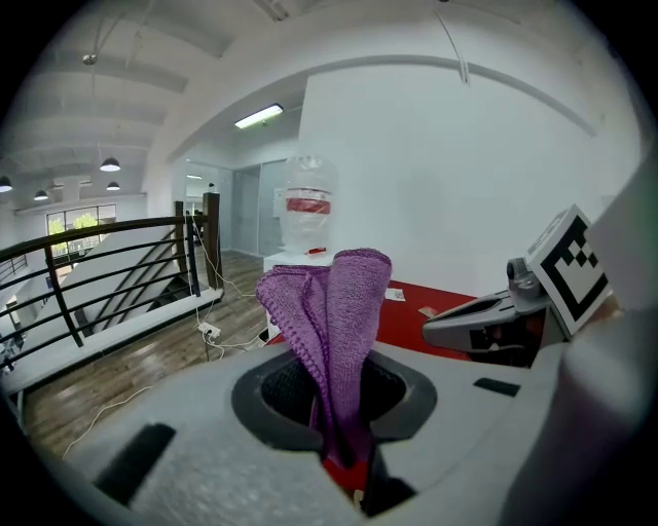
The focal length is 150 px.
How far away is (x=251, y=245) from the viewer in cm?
370.8

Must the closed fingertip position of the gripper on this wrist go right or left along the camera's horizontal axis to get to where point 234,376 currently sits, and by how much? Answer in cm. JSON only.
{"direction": "left", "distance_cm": 5.2}

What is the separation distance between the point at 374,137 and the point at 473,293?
1.011m

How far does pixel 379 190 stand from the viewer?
2.489ft

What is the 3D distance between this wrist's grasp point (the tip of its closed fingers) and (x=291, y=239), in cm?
60.9

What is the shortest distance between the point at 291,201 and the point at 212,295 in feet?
5.801

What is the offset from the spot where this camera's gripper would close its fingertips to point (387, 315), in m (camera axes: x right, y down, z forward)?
(0.186, 0.130, 0.385)

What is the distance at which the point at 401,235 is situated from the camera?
763mm

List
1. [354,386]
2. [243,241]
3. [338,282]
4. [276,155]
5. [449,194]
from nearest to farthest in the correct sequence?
1. [354,386]
2. [338,282]
3. [449,194]
4. [276,155]
5. [243,241]

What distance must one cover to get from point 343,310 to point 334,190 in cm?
71.0

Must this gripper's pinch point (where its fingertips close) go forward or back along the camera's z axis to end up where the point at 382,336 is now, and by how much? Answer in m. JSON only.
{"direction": "forward", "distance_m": 0.287}

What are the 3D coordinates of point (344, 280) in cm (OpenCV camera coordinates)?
(0.9, 1.2, 9.4)

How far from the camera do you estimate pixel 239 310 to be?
1606mm

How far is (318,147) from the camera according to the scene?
82.9 centimetres

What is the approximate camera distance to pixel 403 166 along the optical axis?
2.254 feet

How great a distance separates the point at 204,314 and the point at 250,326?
604mm

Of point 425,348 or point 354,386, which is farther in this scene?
point 425,348

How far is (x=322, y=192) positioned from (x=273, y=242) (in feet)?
9.960

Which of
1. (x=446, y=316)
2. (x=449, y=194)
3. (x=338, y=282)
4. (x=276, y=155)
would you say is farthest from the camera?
(x=276, y=155)

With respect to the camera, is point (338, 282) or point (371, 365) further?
point (338, 282)

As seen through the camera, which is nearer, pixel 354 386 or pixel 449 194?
pixel 354 386

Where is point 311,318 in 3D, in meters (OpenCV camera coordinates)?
(-0.011, 0.032, 0.085)

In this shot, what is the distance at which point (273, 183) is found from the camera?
120.35 inches

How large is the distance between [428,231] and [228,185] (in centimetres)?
450.8

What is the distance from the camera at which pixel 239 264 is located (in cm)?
300.0

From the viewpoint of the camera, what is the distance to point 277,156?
2.783m

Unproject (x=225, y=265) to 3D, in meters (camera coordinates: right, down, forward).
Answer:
(-2.165, 0.072, 2.883)
